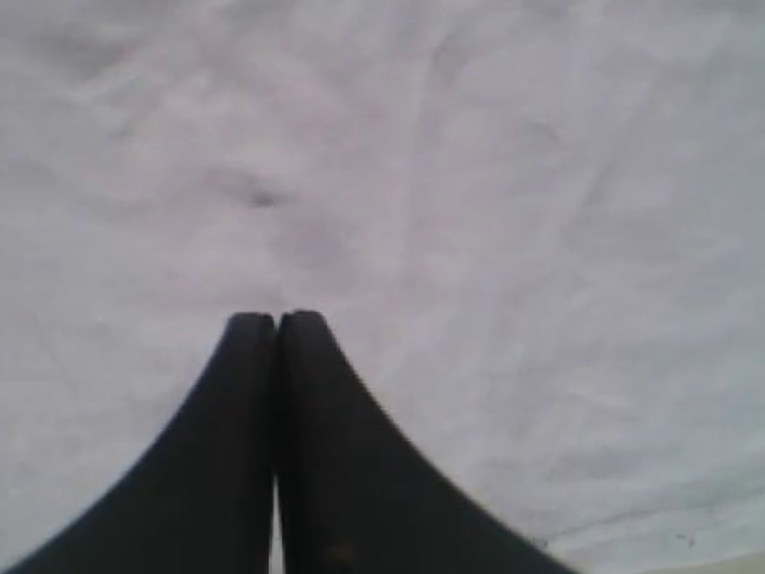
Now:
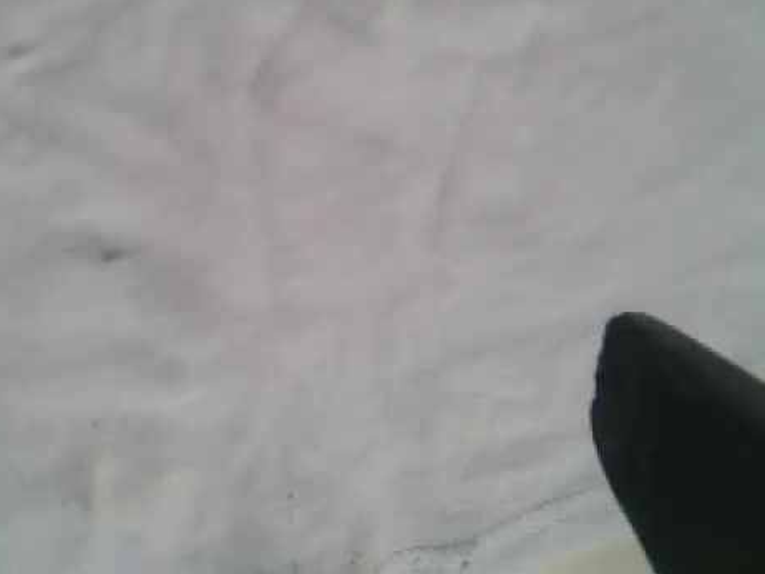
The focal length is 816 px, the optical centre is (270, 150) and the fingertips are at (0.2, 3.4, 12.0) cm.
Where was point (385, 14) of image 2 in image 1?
[580, 5]
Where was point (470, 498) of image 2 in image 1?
[553, 498]
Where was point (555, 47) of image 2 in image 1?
[735, 66]
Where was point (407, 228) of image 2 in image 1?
[549, 222]
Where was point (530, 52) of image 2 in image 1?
[710, 67]
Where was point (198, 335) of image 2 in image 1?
[326, 294]
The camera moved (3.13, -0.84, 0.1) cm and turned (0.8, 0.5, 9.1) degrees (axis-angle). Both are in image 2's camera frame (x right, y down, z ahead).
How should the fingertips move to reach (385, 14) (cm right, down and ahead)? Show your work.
Same point in image 1: (580, 5)
Lens distortion: small
Corrected for the turn = (580, 5) rotated by (-0.8, -0.5, -9.1) degrees = (545, -29)
Disparity in x = 545 - 385 = 160 px
Pixels from centre = 545 - 270 = 275 px
Depth = (focal length * move right - pixels from centre * move ahead) / disparity = (816 * 3.13 - 275 * 0.1) / 160 = (2554.08 - 27.5) / 160 = 2526.58 / 160 = 15.8 cm
Right of the camera = (x - centre x) * depth / focal length = (385 - 270) * 15.8 / 816 = 2.2 cm
Down from the camera = (y - centre y) * depth / focal length = (14 - 150) * 15.8 / 816 = -2.6 cm
From the fingertips = (right, down, depth) - fingertips = (2.2, -2.6, 15.8) - (0.2, 3.4, 12.0) = (2.0, -6.0, 3.8) cm
If I closed now, would that point be between the fingertips? no
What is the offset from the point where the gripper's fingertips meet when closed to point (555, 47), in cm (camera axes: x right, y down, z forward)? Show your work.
Same point in image 1: (735, 66)
Lens distortion: small
Corrected for the turn = (735, 66) rotated by (-0.8, -0.5, -9.1) degrees = (707, 6)
Disparity in x = 707 - 555 = 152 px
Pixels from centre = 707 - 270 = 437 px
Depth = (focal length * move right - pixels from centre * move ahead) / disparity = (816 * 3.13 - 437 * 0.1) / 152 = (2554.08 - 43.7) / 152 = 2510.38 / 152 = 16.5 cm
Right of the camera = (x - centre x) * depth / focal length = (555 - 270) * 16.5 / 816 = 5.8 cm
Down from the camera = (y - centre y) * depth / focal length = (47 - 150) * 16.5 / 816 = -2.1 cm
From the fingertips = (right, down, depth) - fingertips = (5.8, -2.1, 16.5) - (0.2, 3.4, 12.0) = (5.6, -5.5, 4.5) cm
If I closed now, would that point be between the fingertips? no
